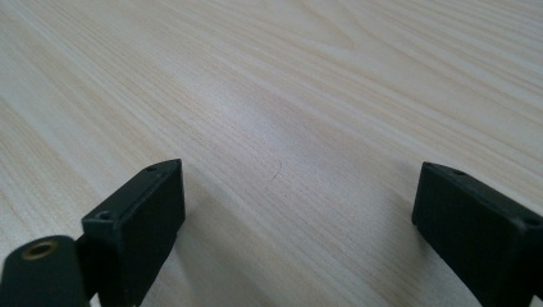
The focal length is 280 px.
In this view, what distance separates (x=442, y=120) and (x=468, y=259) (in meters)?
0.074

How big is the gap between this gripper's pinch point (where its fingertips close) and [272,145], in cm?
1.4

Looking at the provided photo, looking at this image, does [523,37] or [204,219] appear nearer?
[204,219]

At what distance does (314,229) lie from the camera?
10.1 cm

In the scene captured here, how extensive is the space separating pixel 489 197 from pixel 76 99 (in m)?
0.160

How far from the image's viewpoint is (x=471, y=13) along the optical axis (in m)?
0.158

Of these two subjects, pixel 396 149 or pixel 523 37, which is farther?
pixel 523 37

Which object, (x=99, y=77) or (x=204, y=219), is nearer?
(x=204, y=219)

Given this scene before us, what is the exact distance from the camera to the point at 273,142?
11.8 centimetres

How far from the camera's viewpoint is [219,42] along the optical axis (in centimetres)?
14.6

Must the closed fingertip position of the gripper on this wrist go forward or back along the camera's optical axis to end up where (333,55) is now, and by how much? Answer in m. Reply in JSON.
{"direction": "forward", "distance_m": 0.030}

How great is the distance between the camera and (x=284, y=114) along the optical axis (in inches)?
4.90

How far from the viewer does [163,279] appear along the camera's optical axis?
3.65 inches

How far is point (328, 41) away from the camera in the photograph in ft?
0.483

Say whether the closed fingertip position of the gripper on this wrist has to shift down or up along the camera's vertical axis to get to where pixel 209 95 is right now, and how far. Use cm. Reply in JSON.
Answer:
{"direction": "up", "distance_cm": 3.4}

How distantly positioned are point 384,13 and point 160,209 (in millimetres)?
158

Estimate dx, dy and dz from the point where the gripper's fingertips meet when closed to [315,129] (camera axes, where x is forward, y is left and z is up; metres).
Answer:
(0.008, -0.010, 0.017)

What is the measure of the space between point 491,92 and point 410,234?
3.34 inches

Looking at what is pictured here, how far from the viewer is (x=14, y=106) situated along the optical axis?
0.416ft

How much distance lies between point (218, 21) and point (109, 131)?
8.4 cm

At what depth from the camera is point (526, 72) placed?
136mm

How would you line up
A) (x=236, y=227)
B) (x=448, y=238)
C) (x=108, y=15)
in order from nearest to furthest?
(x=448, y=238)
(x=236, y=227)
(x=108, y=15)

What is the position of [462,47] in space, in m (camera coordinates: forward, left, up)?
(0.145, -0.101, 0.055)

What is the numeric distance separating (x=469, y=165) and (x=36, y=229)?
0.167 metres

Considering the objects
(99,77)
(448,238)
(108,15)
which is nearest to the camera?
(448,238)

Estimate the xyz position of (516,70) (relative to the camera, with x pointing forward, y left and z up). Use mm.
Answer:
(137, -122, 41)

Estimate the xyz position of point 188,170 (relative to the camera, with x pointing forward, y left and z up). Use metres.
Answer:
(0.111, 0.033, -0.007)
